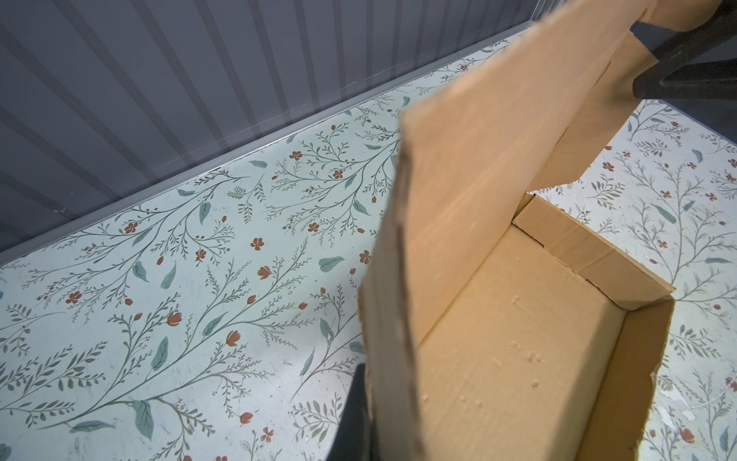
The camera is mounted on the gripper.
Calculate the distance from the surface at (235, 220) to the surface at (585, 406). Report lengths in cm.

43.8 cm

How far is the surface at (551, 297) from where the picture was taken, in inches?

11.7 in

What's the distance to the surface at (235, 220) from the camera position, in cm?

35.3 cm

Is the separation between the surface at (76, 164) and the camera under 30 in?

yep

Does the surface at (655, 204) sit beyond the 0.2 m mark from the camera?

yep

